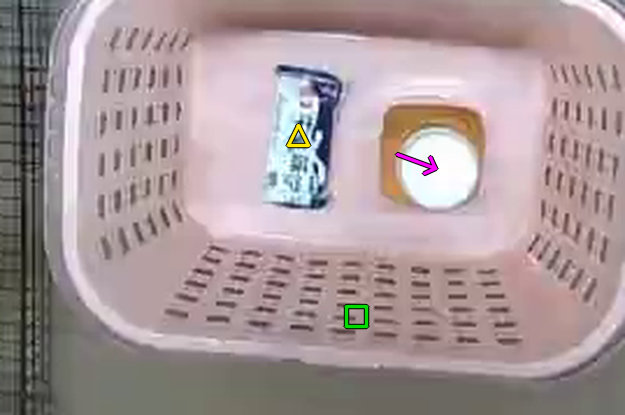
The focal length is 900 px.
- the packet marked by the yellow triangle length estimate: 9.1cm
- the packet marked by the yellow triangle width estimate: 3.9cm
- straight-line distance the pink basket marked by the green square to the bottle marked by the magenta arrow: 11.2cm
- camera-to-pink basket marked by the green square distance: 50.2cm
